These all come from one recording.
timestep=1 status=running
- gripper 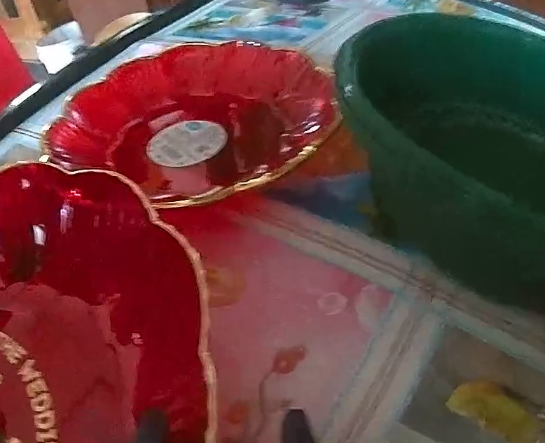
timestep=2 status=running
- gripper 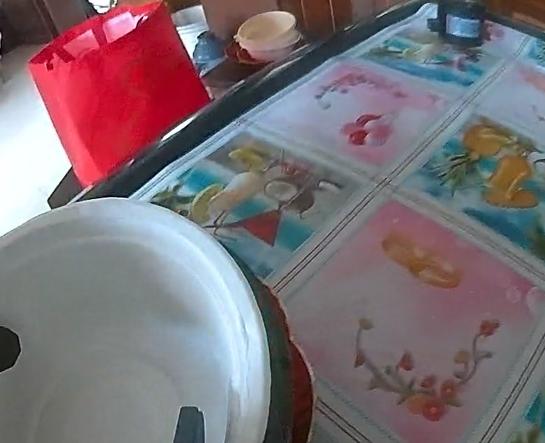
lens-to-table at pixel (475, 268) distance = 240 mm
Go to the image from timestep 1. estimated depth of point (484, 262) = 143 mm
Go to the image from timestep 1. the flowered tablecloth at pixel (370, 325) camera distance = 157 mm
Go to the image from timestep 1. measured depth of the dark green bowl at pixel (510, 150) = 228 mm
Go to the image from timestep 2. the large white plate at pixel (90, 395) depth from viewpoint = 157 mm
